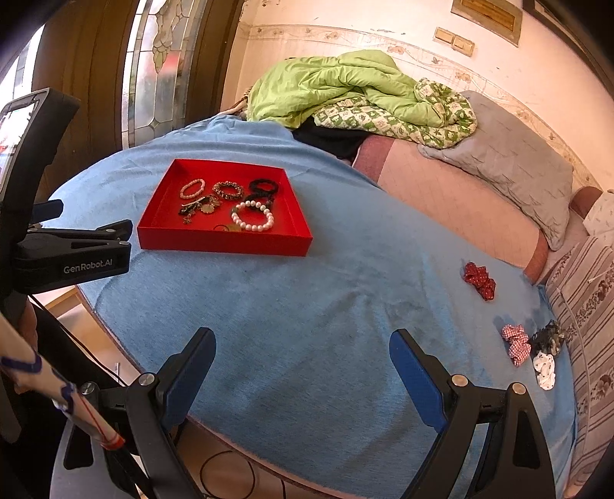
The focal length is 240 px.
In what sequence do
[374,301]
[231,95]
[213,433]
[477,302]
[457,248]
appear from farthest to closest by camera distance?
1. [231,95]
2. [457,248]
3. [477,302]
4. [374,301]
5. [213,433]

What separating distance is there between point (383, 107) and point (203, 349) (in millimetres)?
832

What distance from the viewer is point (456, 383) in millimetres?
66

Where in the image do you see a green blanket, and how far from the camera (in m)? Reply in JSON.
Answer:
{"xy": [345, 92], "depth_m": 0.675}

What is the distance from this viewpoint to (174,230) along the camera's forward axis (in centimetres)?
25.7

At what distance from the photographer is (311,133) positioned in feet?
2.442

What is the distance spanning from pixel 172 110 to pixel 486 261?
1.410m

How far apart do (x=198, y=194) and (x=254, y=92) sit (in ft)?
2.142

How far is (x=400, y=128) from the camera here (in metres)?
0.612

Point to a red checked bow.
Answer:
[516, 343]

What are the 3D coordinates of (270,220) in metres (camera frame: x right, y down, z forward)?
(-0.052, -0.069, 0.366)

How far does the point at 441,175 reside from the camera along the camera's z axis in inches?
23.93

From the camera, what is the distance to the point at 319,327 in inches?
10.10

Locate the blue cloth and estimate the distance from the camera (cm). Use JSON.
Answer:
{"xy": [307, 307], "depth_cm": 27.4}

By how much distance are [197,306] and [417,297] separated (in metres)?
0.315

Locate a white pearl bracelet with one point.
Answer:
[252,217]

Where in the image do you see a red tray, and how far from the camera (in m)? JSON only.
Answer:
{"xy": [225, 242], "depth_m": 0.291}

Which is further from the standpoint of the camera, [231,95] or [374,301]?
[231,95]

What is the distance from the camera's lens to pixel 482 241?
1.982ft

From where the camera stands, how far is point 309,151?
0.654 meters

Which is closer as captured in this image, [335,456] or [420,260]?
[335,456]

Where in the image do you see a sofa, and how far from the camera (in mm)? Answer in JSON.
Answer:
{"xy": [453, 200], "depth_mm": 610}

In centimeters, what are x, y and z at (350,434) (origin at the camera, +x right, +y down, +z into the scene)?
(4.4, 15.8, 17.4)
